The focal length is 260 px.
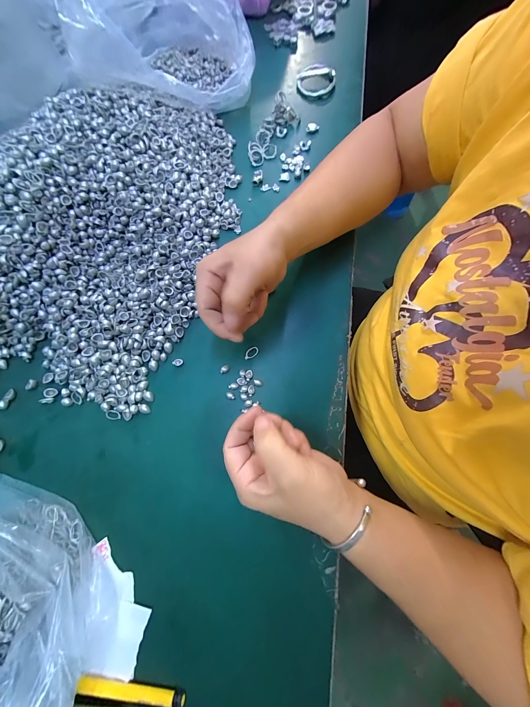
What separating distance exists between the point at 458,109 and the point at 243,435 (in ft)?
1.017

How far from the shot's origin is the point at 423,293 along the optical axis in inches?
8.68

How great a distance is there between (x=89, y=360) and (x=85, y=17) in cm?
37.3

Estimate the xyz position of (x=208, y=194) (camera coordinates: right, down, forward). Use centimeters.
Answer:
(-7.5, -21.0, 33.8)

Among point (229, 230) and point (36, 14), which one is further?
point (36, 14)

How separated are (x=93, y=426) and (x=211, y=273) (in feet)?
0.698

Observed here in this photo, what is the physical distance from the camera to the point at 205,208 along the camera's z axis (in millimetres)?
333

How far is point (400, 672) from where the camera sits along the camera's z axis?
79.5 centimetres

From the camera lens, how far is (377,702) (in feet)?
2.562

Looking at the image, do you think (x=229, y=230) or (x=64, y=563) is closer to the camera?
(x=64, y=563)

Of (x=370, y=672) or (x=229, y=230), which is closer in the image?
(x=229, y=230)

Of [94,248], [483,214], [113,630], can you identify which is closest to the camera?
[483,214]

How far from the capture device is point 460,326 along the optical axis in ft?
0.635

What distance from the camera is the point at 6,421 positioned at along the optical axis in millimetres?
280

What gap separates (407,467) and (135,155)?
49.5 centimetres

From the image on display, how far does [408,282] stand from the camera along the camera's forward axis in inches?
9.37

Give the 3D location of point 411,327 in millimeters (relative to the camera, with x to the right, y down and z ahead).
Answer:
(127, -23, 222)

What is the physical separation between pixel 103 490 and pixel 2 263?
271 millimetres

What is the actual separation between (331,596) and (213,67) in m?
0.685

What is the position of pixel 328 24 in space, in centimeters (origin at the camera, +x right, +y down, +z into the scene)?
(10.3, -53.2, 41.5)

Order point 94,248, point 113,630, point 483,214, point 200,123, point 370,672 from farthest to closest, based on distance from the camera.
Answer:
1. point 370,672
2. point 200,123
3. point 94,248
4. point 113,630
5. point 483,214

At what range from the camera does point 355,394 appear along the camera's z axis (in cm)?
32.1

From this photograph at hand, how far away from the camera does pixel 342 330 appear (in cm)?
29.6
